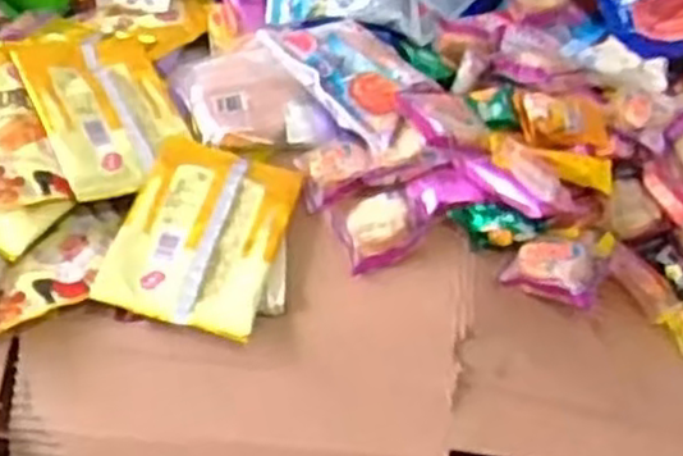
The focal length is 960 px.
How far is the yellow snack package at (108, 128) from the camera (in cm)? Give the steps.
Endpoints: (54, 33), (127, 195)
Real size ≈ 12.9 cm
Apparent size = √((127 − 54)² + (195 − 33)²) = 178 px
Depth = focal length × real size ÷ apparent size = 960 × 12.9 ÷ 178 = 69.6 cm
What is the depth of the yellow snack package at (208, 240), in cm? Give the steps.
Endpoints: (225, 150), (167, 324)
Real size ≈ 12.0 cm
Apparent size = √((225 − 167)² + (324 − 150)²) = 183 px
Depth = focal length × real size ÷ apparent size = 960 × 12.0 ÷ 183 = 63.0 cm
